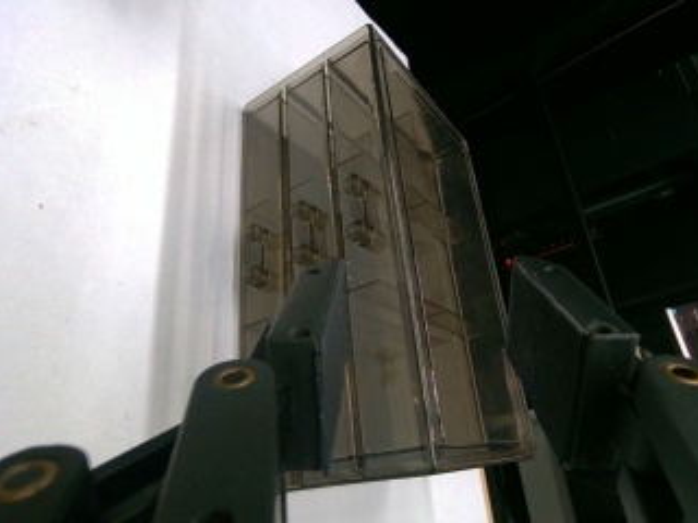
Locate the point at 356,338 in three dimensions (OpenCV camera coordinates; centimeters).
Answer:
(0.4, 3.4, 20.9)

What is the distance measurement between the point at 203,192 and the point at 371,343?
13.3 centimetres

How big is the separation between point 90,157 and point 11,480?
0.20 m

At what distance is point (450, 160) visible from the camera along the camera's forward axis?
339 mm

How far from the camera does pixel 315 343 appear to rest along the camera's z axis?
2.86 inches

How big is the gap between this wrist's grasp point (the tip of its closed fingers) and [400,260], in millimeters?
97

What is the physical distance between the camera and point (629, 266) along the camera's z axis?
1.59m

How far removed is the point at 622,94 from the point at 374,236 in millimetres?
1525

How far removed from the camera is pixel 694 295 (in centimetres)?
129.6

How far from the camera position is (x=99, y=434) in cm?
18.7

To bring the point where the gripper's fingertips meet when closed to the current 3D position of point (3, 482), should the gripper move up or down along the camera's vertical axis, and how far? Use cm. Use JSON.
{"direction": "down", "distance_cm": 1.7}

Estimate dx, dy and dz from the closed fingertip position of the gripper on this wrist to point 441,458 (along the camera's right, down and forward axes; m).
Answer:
(0.017, 0.067, 0.063)

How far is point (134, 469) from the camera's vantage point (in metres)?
0.06

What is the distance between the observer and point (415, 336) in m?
0.19

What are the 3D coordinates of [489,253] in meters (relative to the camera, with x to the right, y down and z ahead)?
(0.097, -0.005, 0.318)

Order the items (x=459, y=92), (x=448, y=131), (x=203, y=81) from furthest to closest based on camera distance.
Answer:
(x=459, y=92) > (x=448, y=131) > (x=203, y=81)

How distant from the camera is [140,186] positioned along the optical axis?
237 millimetres

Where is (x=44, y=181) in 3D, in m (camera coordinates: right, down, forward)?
(-0.123, -0.032, 0.202)

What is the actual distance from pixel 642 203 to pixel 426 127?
71.12 inches

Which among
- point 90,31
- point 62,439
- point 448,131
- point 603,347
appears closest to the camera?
point 603,347

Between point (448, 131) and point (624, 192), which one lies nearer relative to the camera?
point (448, 131)

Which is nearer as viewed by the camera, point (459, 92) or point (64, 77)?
point (64, 77)

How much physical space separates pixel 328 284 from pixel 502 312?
0.23 meters

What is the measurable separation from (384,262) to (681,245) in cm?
174.3

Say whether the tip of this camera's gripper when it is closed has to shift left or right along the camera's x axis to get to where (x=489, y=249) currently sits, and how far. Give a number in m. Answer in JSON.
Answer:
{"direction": "right", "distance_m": 0.079}

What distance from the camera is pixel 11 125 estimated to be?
0.20 meters

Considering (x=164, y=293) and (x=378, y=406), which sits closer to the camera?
(x=378, y=406)
